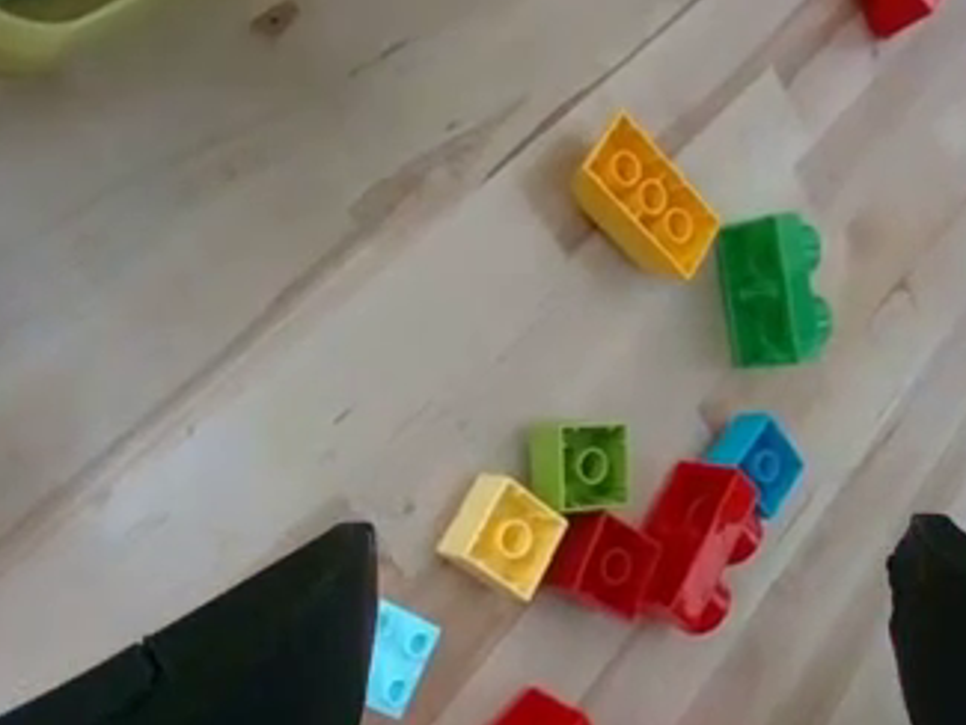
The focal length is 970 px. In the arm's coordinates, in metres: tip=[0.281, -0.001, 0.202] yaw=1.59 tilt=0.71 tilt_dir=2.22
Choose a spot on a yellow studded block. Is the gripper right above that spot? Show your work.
Yellow studded block: at (637, 197)
Spot straight below the gripper: (166, 479)
Gap right in the picture ≈ 0.163 m
Gap up in the picture ≈ 0.102 m
Picture right, in the arm's axes = (cos(yaw), sin(yaw)) = (cos(1.59), sin(1.59)) = (-0.019, 1.000)
Picture up, in the arm's axes = (-sin(yaw), cos(yaw)) = (-1.000, -0.019)
Move = gap right · picture right + gap up · picture up = 0.163 · (-0.019, 1.000) + 0.102 · (-1.000, -0.019) = (-0.105, 0.161) m
Target = tip + move = (0.281, -0.001) + (-0.105, 0.161) = (0.176, 0.160) m
Length of the move = √((-0.105)² + 0.161²) = 0.192 m
Lined up (within 0.02 m)? 0.192 ≥ 0.02, so no
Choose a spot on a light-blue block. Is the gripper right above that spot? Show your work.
Light-blue block: at (756, 450)
Spot straight below the gripper: (166, 479)
Gap right in the picture ≈ 0.234 m
Gap up in the picture ≈ 0.006 m
Picture right, in the arm's axes = (cos(yaw), sin(yaw)) = (cos(1.59), sin(1.59)) = (-0.019, 1.000)
Picture up, in the arm's axes = (-sin(yaw), cos(yaw)) = (-1.000, -0.019)
Move = gap right · picture right + gap up · picture up = 0.234 · (-0.019, 1.000) + 0.006 · (-1.000, -0.019) = (-0.010, 0.234) m
Target = tip + move = (0.281, -0.001) + (-0.010, 0.234) = (0.271, 0.233) m
Length of the move = √((-0.010)² + 0.234²) = 0.234 m
Lined up (within 0.02 m)? 0.234 ≥ 0.02, so no
